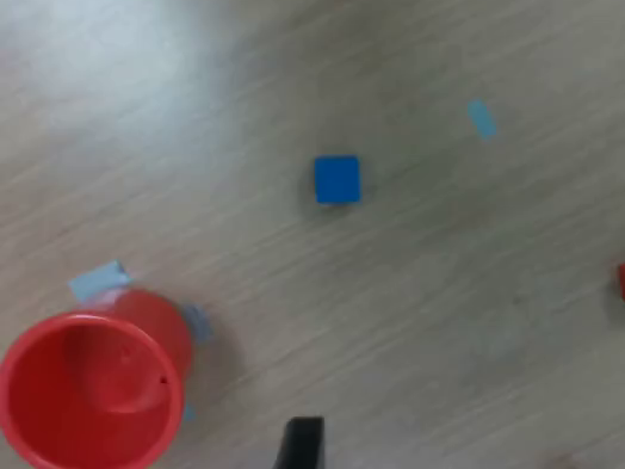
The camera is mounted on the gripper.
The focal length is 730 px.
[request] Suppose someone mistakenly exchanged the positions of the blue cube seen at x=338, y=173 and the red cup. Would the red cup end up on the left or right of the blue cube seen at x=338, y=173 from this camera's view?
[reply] right
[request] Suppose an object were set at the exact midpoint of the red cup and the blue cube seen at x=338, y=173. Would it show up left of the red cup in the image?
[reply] no
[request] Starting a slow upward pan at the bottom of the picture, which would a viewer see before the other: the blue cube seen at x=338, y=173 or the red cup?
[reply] the red cup
